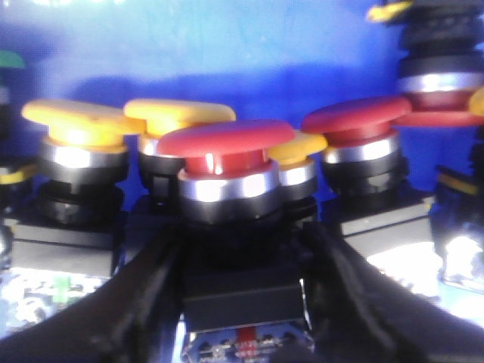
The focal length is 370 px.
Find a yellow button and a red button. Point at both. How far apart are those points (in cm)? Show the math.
Yellow button: at (165, 116), depth ≈ 12.1 cm
Red button: at (353, 120), depth ≈ 12.6 cm
Offset in the image plane ≈ 6.3 cm
Depth offset = 12.6 - 12.1 = 0.5 cm
Total distance = sqrt(offset in the image plane^2 + depth offset^2) = sqrt(6.3^2 + 0.5^2) = 6.3 cm
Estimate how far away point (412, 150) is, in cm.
16.0
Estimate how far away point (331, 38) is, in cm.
15.3
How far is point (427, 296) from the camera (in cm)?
13.9
